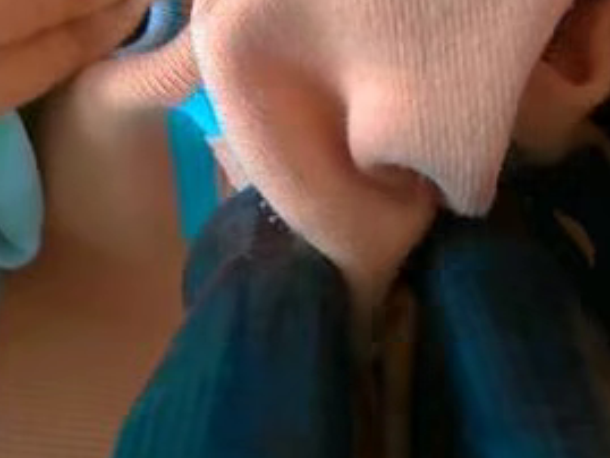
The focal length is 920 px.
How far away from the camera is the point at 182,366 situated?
0.067m

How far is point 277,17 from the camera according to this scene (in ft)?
0.218

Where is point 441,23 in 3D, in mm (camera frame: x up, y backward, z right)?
(14, -63, 9)

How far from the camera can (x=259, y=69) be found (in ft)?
0.223

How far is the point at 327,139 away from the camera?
0.237 ft

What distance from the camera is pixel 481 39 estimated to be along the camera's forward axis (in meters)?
0.063

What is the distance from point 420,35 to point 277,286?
23mm

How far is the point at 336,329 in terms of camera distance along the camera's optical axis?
7.2 centimetres

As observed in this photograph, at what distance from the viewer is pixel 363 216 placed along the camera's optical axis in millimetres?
72

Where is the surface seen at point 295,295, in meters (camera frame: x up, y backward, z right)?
(-0.005, -0.073, -0.001)

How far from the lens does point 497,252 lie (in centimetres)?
6.7

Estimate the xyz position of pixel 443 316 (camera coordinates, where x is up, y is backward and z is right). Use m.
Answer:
(-0.006, -0.067, 0.010)

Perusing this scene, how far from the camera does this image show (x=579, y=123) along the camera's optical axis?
0.261 feet
